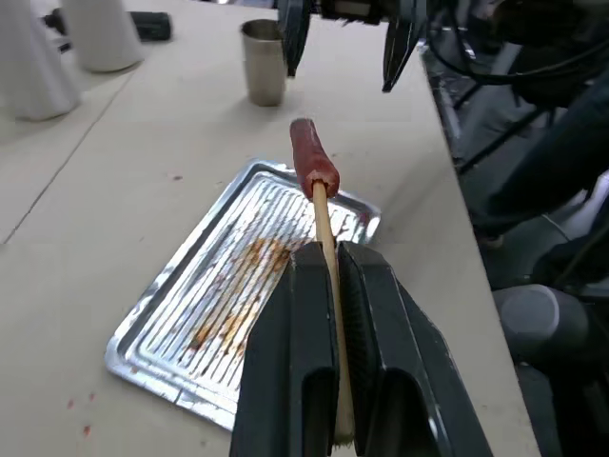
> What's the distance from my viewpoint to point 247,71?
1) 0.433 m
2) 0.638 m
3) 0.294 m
1)
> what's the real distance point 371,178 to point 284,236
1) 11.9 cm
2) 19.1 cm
1)
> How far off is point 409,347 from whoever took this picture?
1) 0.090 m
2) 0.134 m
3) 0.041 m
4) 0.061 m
4)
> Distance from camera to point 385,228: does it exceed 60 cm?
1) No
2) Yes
1)
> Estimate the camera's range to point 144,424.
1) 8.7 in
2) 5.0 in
1)
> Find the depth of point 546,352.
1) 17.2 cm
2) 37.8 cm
2)
